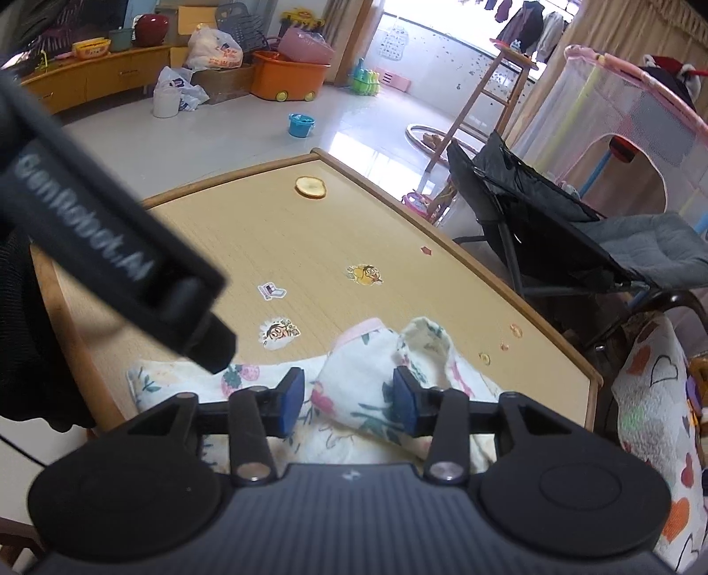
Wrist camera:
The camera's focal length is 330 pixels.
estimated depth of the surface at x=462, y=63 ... 126.4 inches
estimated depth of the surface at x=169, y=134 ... 49.7 inches
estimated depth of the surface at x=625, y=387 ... 29.3 inches
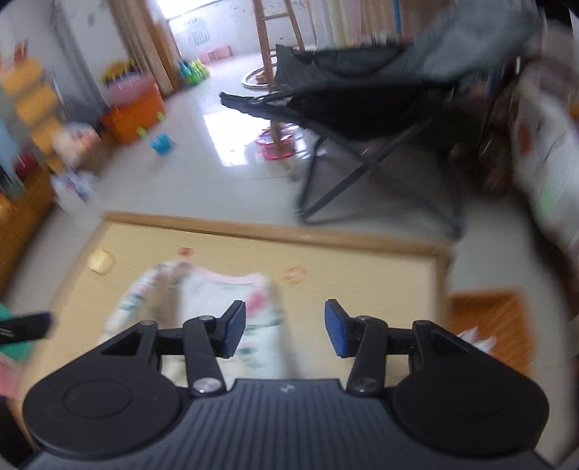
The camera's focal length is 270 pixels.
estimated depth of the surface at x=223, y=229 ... 12.2 inches
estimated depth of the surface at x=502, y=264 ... 26.1 inches
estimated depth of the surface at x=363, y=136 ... 23.8 inches
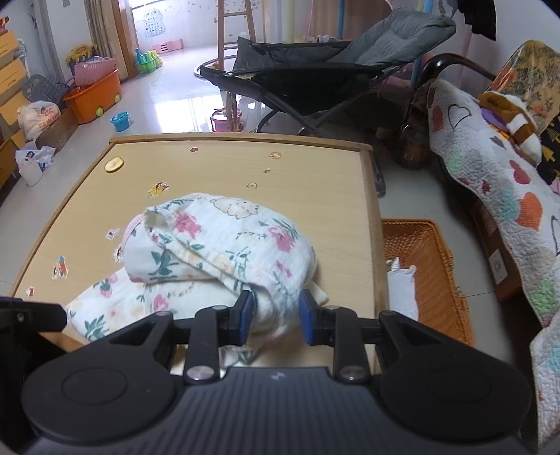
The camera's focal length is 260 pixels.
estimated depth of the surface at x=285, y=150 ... 15.4 inches
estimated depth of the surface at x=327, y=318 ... 3.7 inches
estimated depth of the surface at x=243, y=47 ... 37.4 inches
